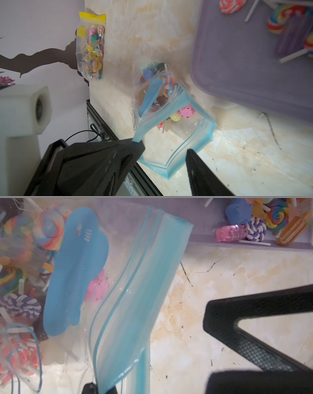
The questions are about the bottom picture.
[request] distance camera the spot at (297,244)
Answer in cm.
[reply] 28.6 cm, roughly.
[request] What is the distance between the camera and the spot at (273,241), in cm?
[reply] Somewhere near 26.8 cm.
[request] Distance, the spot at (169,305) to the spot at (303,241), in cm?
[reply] Close to 18.0 cm.
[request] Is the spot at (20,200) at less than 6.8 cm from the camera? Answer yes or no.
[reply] no
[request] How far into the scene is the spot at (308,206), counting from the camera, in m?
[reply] The spot at (308,206) sits about 0.269 m away.
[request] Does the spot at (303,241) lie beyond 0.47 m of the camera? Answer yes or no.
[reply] no
